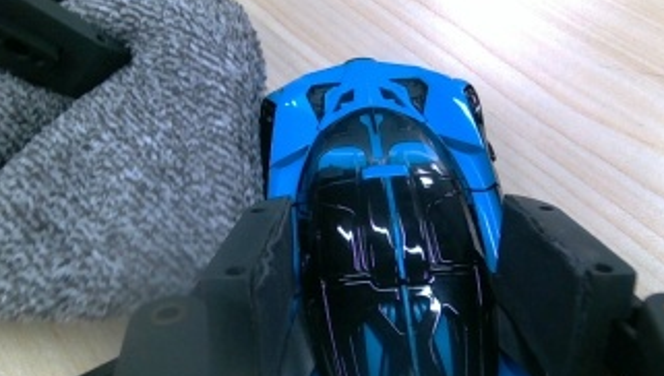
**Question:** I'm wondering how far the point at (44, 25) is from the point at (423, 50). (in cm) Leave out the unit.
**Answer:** 12.8

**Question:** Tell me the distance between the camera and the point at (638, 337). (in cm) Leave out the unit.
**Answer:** 6.0

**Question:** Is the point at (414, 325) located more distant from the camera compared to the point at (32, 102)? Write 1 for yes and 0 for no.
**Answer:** 0

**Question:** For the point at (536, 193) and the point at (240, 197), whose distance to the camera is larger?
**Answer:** point at (536, 193)

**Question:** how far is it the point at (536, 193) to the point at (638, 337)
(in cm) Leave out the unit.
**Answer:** 8.9

